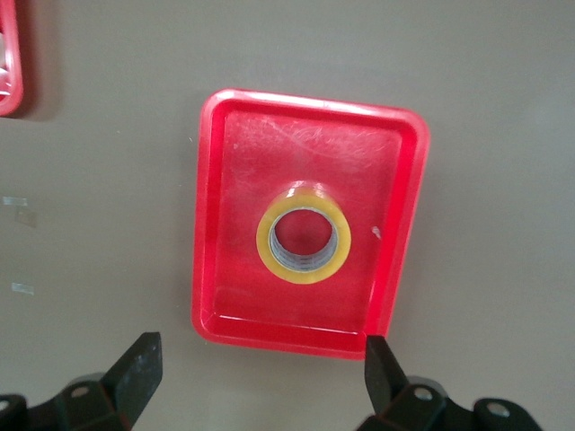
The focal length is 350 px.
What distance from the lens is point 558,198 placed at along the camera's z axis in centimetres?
43.6

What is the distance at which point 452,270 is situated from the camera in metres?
0.47

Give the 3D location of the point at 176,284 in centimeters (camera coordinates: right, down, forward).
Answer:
(-16.0, 9.5, 49.0)

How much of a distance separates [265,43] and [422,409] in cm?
40.5

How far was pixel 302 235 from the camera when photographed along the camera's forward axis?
1.517 ft

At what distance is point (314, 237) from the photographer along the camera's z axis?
1.516ft

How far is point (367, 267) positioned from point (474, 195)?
6.49 inches

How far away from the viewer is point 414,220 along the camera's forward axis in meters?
0.45

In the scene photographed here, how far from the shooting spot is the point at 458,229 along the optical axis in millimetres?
452

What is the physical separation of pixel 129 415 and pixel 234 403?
474 mm

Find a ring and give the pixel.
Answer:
(303, 232)

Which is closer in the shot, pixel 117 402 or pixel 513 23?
pixel 117 402

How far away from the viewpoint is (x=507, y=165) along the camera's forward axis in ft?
1.40

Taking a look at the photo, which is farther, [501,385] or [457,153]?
[501,385]

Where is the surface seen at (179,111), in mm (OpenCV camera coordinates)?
(-137, -130, 428)

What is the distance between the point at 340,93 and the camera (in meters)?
0.41

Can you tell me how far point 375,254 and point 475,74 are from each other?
0.810 ft

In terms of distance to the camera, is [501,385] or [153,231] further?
[501,385]
